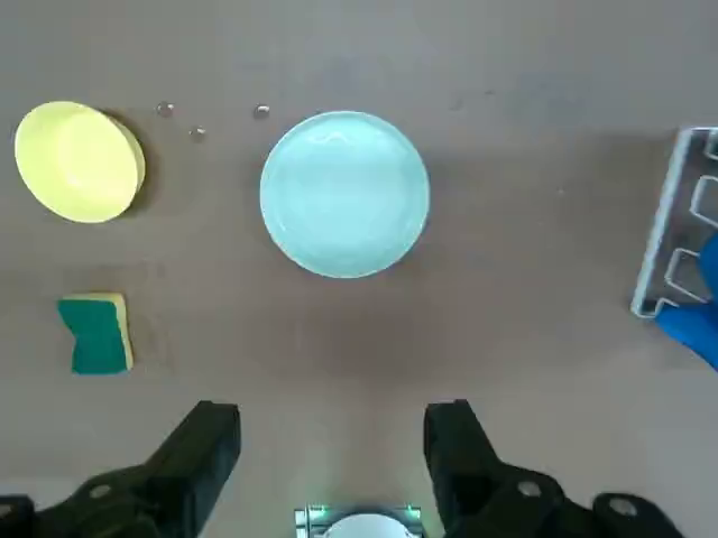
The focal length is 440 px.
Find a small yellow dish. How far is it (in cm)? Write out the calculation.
Pixel: (81, 161)
Edge pixels: (50, 210), (102, 113)
Size in pixels = √((102 − 50)² + (210 − 113)²) = 110 px
Actual size ≈ 11.4 cm
Distance = focal length × actual size ÷ size in pixels = 440 × 11.4 ÷ 110 = 45.6 cm
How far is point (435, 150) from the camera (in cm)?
47.3
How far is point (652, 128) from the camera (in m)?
0.466
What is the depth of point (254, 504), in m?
0.664
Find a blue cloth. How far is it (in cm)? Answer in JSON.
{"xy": [691, 324], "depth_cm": 46.9}
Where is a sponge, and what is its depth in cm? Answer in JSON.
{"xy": [95, 316], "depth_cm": 52.3}
